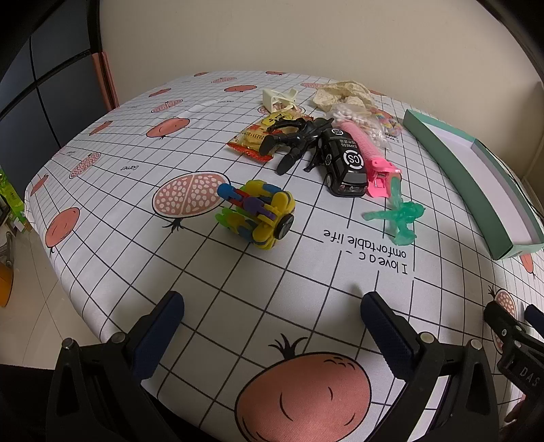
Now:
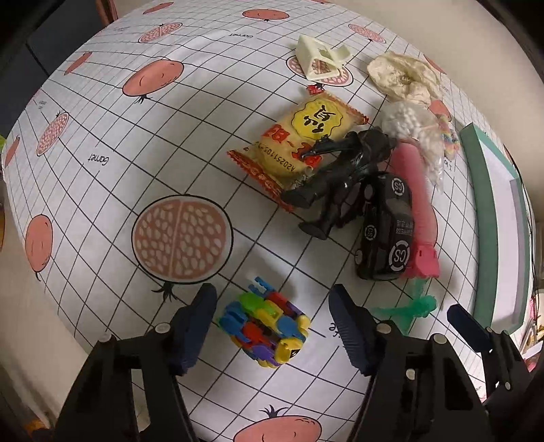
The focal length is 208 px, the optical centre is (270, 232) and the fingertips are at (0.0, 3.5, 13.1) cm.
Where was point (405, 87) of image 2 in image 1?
[342, 102]
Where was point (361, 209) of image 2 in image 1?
[321, 158]
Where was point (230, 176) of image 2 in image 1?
[227, 160]
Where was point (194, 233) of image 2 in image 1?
[202, 188]
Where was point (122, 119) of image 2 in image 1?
[148, 148]
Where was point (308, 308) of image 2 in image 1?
[298, 220]
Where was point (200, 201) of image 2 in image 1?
[207, 173]
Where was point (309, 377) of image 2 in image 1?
[322, 288]
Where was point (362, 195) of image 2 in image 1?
[317, 148]
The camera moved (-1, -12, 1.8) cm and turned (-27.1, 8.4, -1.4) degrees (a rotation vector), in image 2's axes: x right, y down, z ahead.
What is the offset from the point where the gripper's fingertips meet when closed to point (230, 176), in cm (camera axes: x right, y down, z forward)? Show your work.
In image 1: (227, 160)
Lens distortion: small
Corrected for the turn = (227, 160) rotated by (27.1, -8.4, 1.4) degrees = (174, 3)
Parallax in y = 3 - 176 = -173 px
Pixels from centre = 3 - 232 = -229 px
Depth = (focal length * move down - pixels from centre * move ahead) / parallax = (208 * (-12) - (-229) * 1.8) / (-173) = (-2496 - (-412.2)) / (-173) = -2083.8 / (-173) = 12.0 cm
Right of the camera ≈ -2.4 cm
Down from the camera ≈ -3.4 cm
Offset = (right, down, depth) - fingertips = (-2.4, -3.4, 12.0) - (0.0, 3.5, 13.1) = (-2.4, -6.9, -1.1) cm
Would the fingertips close on that exact spot? no
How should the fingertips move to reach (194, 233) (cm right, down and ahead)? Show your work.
In image 1: (202, 188)
Lens distortion: small
Corrected for the turn = (202, 188) rotated by (27.1, -8.4, 1.4) degrees = (144, 51)
Parallax in y = 51 - 233 = -182 px
Pixels from centre = 51 - 232 = -181 px
Depth = (focal length * move down - pixels from centre * move ahead) / parallax = (208 * (-12) - (-181) * 1.8) / (-182) = (-2496 - (-325.8)) / (-182) = -2170.2 / (-182) = 11.9 cm
Right of the camera ≈ -4.5 cm
Down from the camera ≈ 0.0 cm
Offset = (right, down, depth) - fingertips = (-4.5, 0.0, 11.9) - (0.0, 3.5, 13.1) = (-4.5, -3.5, -1.2) cm
Would the fingertips close on that exact spot? no
